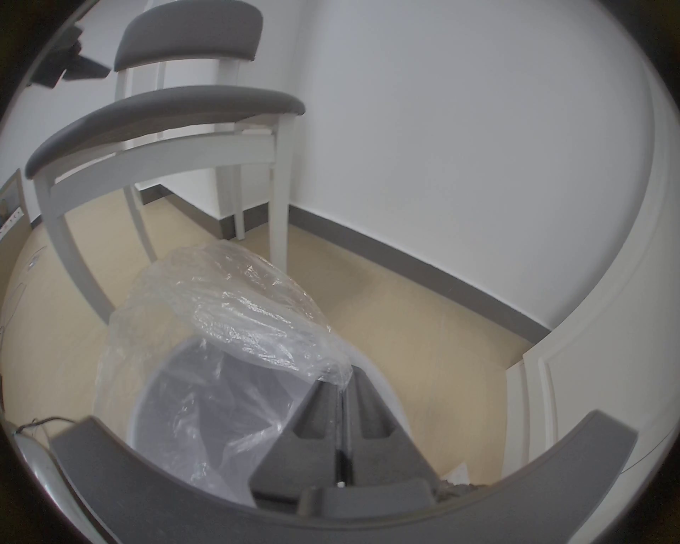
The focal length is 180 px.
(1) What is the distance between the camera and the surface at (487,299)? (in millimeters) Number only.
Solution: 543
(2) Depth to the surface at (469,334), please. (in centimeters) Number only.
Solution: 50.7
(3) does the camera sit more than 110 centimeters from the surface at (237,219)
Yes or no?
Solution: No.
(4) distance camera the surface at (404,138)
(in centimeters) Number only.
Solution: 43.2
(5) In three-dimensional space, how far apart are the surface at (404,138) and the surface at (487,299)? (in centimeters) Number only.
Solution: 59.3
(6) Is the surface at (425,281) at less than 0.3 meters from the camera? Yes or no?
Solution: No.
